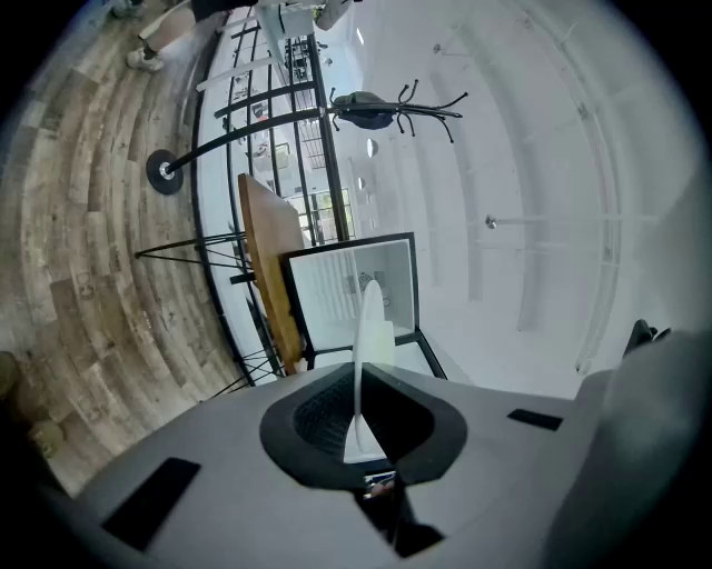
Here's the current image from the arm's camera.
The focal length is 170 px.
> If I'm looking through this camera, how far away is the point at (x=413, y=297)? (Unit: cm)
approx. 75.3 cm
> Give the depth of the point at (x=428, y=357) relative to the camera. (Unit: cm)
approx. 65.4 cm
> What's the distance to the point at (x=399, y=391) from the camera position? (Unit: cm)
approx. 6.8 cm
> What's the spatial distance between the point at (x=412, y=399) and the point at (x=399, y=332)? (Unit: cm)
approx. 77.1 cm
